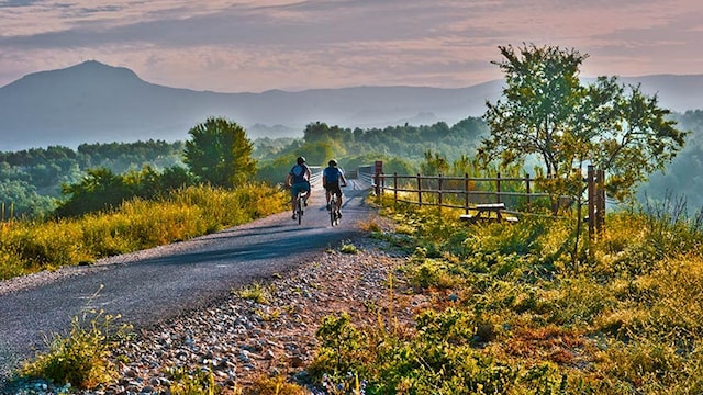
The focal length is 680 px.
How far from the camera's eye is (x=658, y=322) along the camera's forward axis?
8.59 meters

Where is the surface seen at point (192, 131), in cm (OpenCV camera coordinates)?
(-1035, -433, 4422)

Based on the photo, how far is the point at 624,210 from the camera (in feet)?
54.9

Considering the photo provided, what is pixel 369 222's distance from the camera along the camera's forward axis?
2009 cm

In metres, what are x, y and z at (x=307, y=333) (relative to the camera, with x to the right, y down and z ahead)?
(-0.57, 1.73, 8.63)

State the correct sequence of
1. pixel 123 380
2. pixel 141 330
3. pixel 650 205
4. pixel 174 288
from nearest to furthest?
pixel 123 380
pixel 141 330
pixel 174 288
pixel 650 205

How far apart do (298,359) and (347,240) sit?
29.4 ft

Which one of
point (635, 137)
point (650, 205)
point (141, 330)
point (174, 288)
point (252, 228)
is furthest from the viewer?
point (635, 137)

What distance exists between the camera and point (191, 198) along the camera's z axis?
23.8 metres

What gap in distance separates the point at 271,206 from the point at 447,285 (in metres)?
16.0

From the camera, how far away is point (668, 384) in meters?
6.95

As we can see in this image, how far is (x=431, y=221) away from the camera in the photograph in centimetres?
2072

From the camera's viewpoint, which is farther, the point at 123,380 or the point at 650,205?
the point at 650,205

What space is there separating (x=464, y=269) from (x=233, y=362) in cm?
683

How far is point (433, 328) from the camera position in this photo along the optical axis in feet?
26.1

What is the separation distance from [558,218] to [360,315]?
8.81m

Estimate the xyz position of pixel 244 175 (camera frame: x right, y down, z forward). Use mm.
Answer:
(-6768, -1423, 42875)

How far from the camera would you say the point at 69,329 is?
317 inches

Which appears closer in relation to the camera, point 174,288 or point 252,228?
point 174,288

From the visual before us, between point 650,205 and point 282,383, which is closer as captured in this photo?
point 282,383

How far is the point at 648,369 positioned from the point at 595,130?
74.0 feet

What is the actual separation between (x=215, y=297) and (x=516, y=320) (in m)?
4.31

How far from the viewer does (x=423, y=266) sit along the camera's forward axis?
12.1 m
